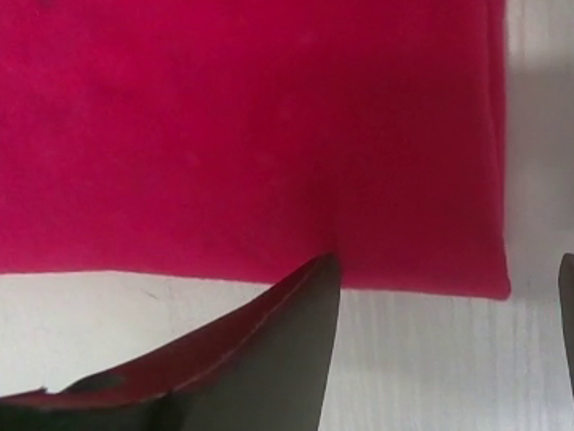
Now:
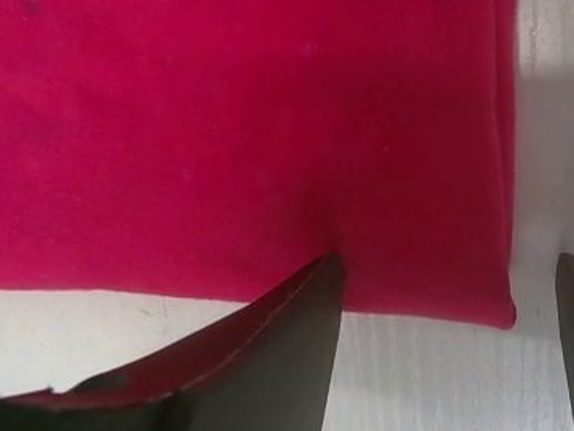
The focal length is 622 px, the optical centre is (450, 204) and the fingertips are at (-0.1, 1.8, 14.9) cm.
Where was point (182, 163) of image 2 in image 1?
[188, 148]
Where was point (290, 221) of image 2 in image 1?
[294, 203]
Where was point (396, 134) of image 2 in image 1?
[395, 120]
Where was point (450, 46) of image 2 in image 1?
[445, 37]
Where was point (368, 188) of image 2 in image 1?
[369, 170]
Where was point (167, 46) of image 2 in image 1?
[174, 39]
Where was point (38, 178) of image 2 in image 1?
[51, 165]
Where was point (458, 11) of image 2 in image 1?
[452, 4]
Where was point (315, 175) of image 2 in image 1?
[319, 159]
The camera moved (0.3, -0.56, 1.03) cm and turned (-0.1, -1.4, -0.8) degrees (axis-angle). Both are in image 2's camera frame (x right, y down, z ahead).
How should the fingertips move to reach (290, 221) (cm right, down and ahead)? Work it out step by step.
Same point in image 1: (294, 203)
Lens distortion: small
Without the rotation = (294, 203) rotated by (0.1, 1.4, 0.8) degrees = (310, 200)
Parallax in y = 200 − 221 = -21 px
Pixels from centre = 200 − 204 = -4 px
Depth = (focal length × move down − pixels from centre × move ahead) / parallax = (622 × (-0.56) − (-4) × 1.03) / (-21) = (-348.32 − (-4.12)) / (-21) = -344.2 / (-21) = 16.4 cm
Right of the camera = (x − centre x) × depth / focal length = (290 − 450) × 16.4 / 622 = -4.2 cm
Down from the camera = (y − centre y) × depth / focal length = (221 − 204) × 16.4 / 622 = 0.4 cm
From the fingertips = (right, down, depth) − fingertips = (-4.2, 0.4, 16.4) − (-0.1, 1.8, 14.9) = (-4.1, -1.4, 1.5) cm
Would the fingertips close on that exact spot? no
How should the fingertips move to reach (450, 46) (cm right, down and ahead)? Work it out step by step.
Same point in image 1: (445, 37)
Lens distortion: small
Without the rotation = (445, 37) rotated by (0.1, 1.4, 0.8) degrees = (463, 36)
Parallax in x = 463 − 450 = 13 px
Pixels from centre = 463 − 450 = 13 px
Depth = (focal length × move right − pixels from centre × move ahead) / parallax = (622 × 0.3 − 13 × 1.03) / 13 = (186.6 − 13.39) / 13 = 173.21 / 13 = 13.3 cm
Right of the camera = (x − centre x) × depth / focal length = (450 − 450) × 13.3 / 622 = 0.0 cm
Down from the camera = (y − centre y) × depth / focal length = (46 − 204) × 13.3 / 622 = -3.4 cm
From the fingertips = (right, down, depth) − fingertips = (0.0, -3.4, 13.3) − (-0.1, 1.8, 14.9) = (0.1, -5.2, -1.6) cm
Would the fingertips close on that exact spot? no
